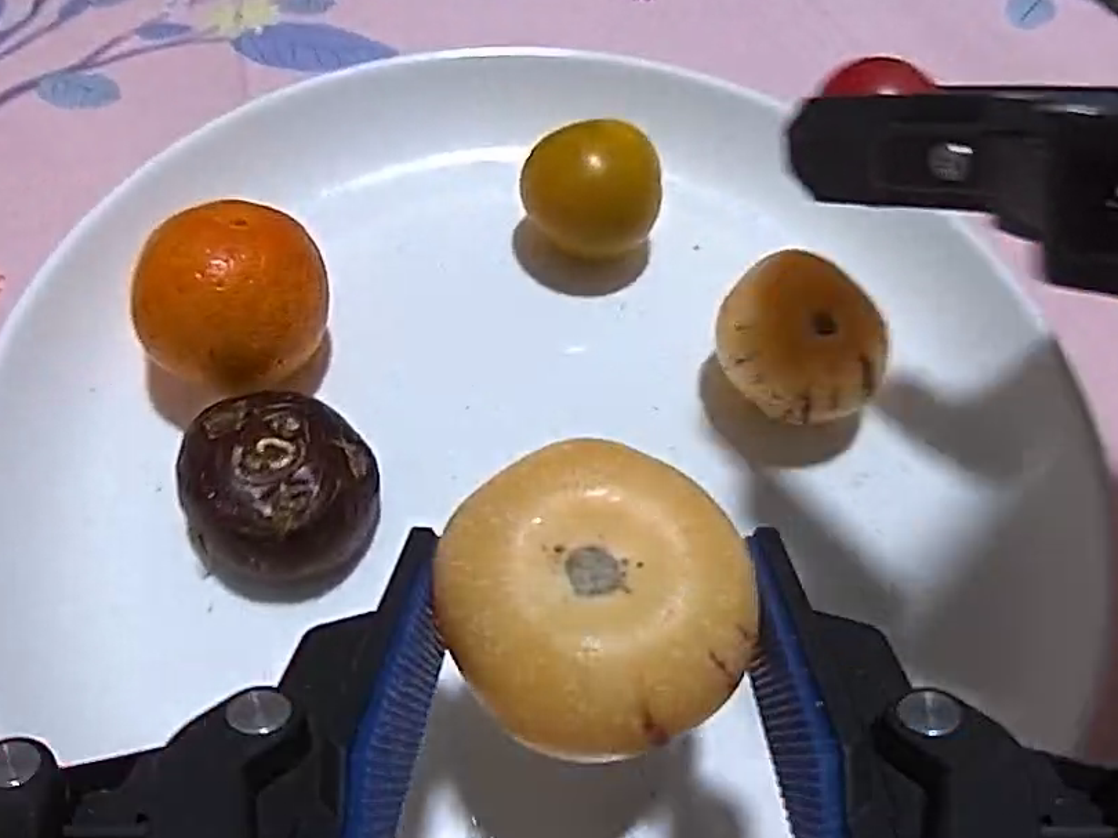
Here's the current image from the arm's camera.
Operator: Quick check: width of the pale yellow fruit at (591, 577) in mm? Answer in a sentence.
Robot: It's about 39 millimetres across.
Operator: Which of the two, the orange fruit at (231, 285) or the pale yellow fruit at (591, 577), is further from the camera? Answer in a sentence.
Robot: That would be the orange fruit.
